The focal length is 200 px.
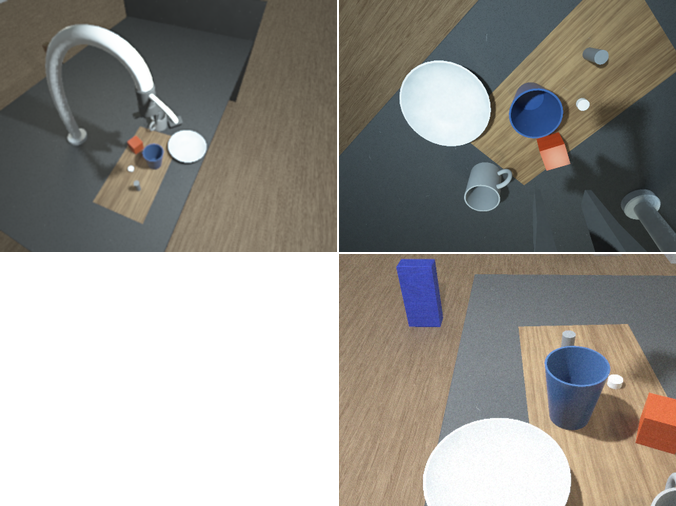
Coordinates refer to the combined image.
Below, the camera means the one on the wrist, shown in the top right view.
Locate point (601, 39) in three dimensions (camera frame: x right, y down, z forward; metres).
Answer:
(0.169, -0.156, 0.354)

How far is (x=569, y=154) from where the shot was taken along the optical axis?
462 millimetres

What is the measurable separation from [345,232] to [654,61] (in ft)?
3.00

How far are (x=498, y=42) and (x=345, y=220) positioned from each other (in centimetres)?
65.7

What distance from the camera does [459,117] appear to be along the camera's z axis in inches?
16.48

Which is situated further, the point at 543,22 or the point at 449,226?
the point at 449,226

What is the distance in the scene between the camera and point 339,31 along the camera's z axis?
0.94m

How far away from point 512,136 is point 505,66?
0.15 m

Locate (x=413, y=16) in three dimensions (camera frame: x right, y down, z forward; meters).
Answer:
(-0.437, -0.510, 0.908)

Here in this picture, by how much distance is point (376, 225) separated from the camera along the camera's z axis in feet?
1.89

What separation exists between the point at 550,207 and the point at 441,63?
450mm

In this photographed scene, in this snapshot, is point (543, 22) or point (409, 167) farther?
point (409, 167)

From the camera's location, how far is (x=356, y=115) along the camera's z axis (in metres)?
1.13

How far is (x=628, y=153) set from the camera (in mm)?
460

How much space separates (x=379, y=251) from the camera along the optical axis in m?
0.63

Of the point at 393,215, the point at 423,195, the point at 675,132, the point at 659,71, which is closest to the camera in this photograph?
the point at 659,71

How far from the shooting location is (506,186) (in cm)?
50.8
